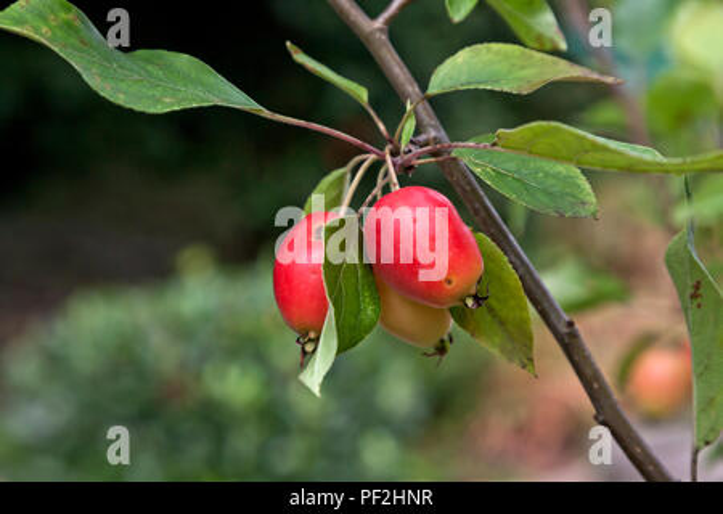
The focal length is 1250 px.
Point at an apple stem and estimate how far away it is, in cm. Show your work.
Position in the image: (355, 182)
Opposite edges: (341, 214), (370, 156)
Size in the image = sqrt((370 - 341)**2 + (214 - 156)**2) = 65 px
True size ~ 1.9 cm
Depth = focal length * true size / size in the image = 1250 * 1.9 / 65 = 36.5 cm
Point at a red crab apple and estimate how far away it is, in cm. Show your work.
Position in the image: (302, 278)
Opposite edges: (302, 349), (306, 216)
Size in the image = sqrt((306 - 302)**2 + (349 - 216)**2) = 133 px
True size ~ 3.8 cm
Depth = focal length * true size / size in the image = 1250 * 3.8 / 133 = 35.7 cm
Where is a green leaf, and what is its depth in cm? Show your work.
Position in the image: (506, 71)
Opposite edges: (434, 71), (617, 79)
Size in the image = sqrt((617 - 434)**2 + (79 - 71)**2) = 183 px
True size ~ 5.1 cm
Depth = focal length * true size / size in the image = 1250 * 5.1 / 183 = 34.8 cm
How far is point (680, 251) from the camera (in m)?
0.358
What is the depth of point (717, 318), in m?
0.365
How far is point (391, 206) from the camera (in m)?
0.351
